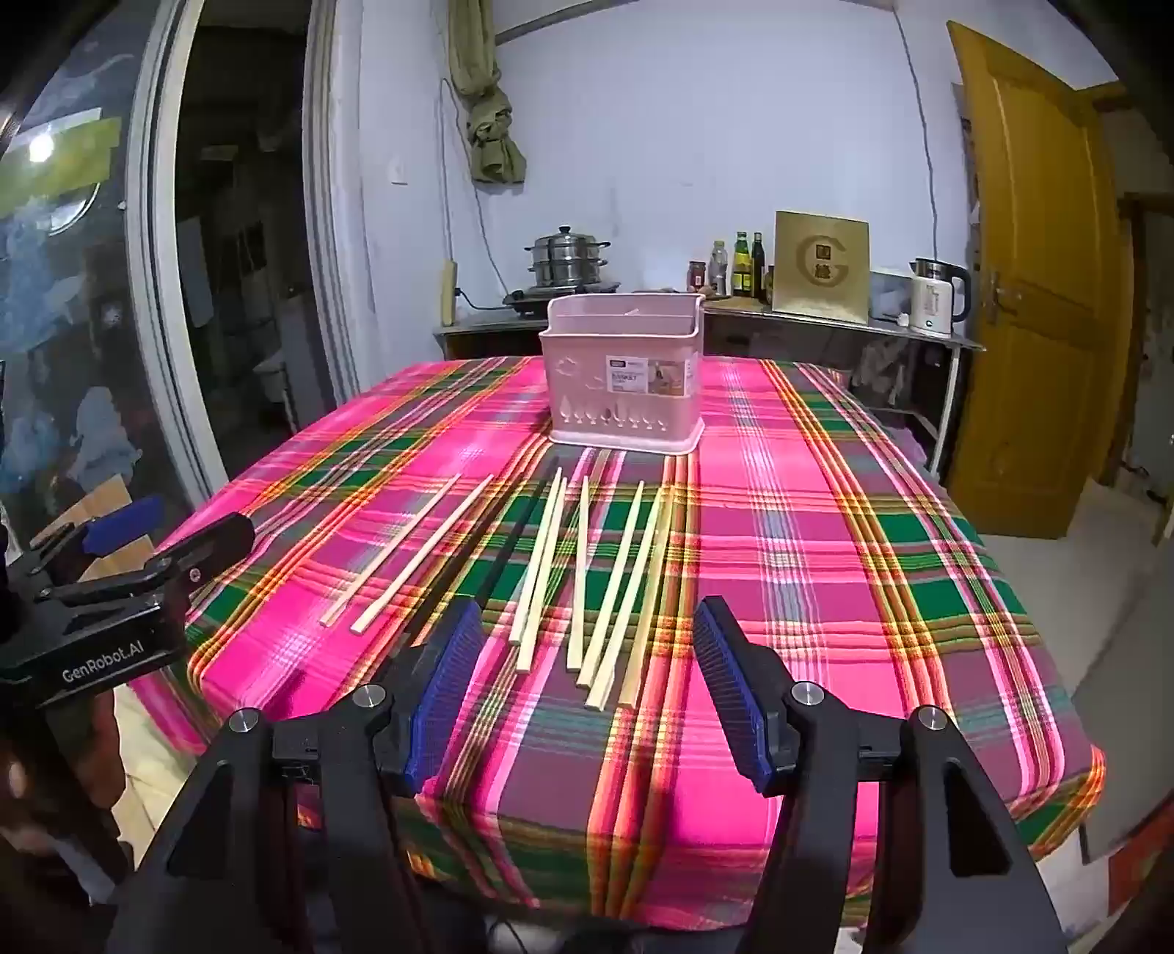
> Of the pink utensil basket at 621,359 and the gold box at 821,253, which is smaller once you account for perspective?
pink utensil basket
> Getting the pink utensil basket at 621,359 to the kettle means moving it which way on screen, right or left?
right
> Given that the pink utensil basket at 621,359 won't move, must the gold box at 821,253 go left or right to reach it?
left
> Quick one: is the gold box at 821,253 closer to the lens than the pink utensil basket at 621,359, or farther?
farther
